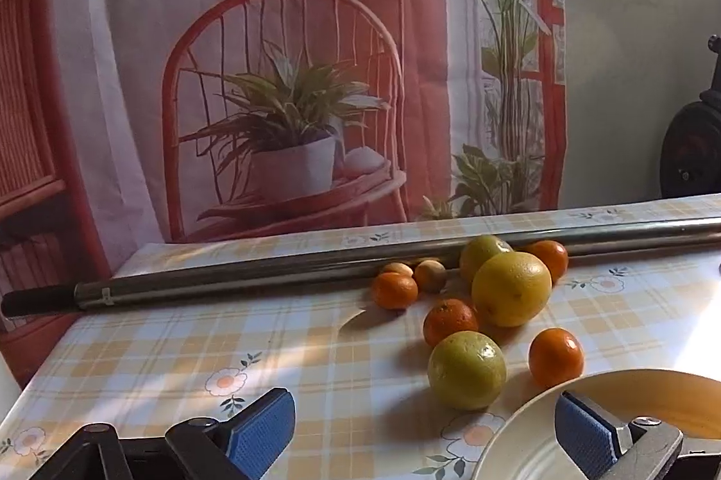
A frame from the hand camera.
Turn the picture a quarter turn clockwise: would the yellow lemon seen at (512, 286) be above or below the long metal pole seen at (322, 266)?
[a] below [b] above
[a] below
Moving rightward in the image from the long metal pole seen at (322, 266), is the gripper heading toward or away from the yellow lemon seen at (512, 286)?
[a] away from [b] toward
[b] toward
